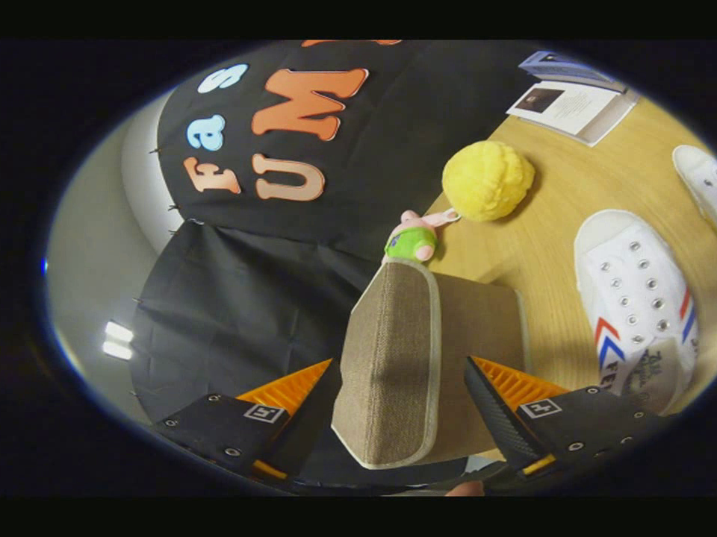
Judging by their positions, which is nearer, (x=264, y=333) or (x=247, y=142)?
(x=247, y=142)

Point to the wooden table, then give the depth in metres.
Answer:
(552, 246), 0.212 metres

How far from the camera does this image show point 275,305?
1.08 m

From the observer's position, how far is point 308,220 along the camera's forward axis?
1.03 m

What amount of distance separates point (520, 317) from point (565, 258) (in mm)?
93

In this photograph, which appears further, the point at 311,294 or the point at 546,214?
the point at 311,294

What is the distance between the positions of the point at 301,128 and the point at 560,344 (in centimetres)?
82.7

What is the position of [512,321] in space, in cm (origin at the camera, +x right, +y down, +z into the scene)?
(16.3, 6.5, 21.8)

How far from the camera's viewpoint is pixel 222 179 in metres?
0.82

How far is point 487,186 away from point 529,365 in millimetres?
253

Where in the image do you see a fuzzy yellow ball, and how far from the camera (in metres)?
(488,179), 0.260 metres

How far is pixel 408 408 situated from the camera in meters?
0.13

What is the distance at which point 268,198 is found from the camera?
923mm

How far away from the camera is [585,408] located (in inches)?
1.78

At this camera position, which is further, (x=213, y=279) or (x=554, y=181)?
(x=213, y=279)

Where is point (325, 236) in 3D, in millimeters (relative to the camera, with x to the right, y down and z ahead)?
(-157, -168, 1124)

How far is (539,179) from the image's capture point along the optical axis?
252 millimetres

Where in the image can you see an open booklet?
[574, 104]

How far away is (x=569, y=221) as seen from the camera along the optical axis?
190 millimetres

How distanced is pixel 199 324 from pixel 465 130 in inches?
52.13
